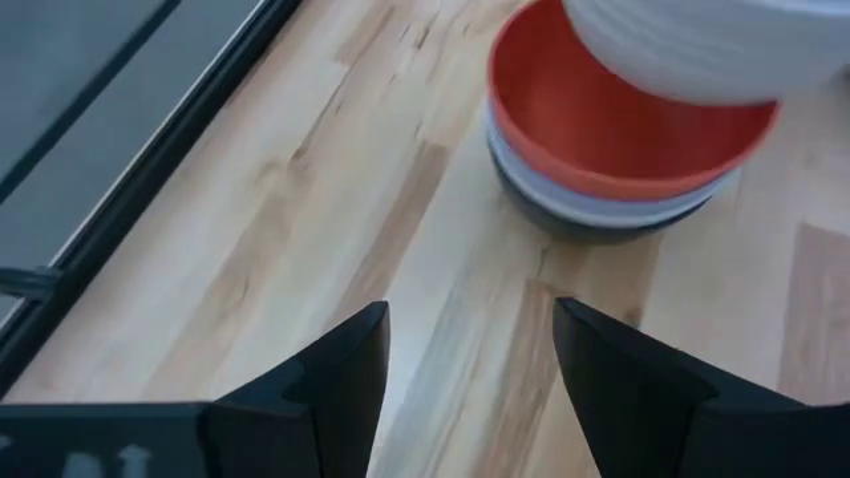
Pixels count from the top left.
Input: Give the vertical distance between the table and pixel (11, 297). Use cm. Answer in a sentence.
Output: Its height is 2.3 cm.
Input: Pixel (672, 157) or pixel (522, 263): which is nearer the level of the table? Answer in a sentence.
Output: Pixel (522, 263) is lower.
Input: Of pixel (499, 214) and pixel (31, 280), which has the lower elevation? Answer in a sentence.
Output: It's pixel (499, 214).
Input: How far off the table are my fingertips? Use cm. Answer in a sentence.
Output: I'd estimate 19.5 cm.
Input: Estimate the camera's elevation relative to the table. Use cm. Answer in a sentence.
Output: It's 30.3 cm up.
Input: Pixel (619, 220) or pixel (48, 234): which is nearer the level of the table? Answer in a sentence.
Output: Pixel (48, 234) is lower.
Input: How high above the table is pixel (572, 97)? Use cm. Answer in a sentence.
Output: Its height is 5.9 cm.
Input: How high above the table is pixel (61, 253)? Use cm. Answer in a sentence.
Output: It's 2.0 cm up.
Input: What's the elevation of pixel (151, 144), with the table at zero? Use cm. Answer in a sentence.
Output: It's 1.7 cm up.
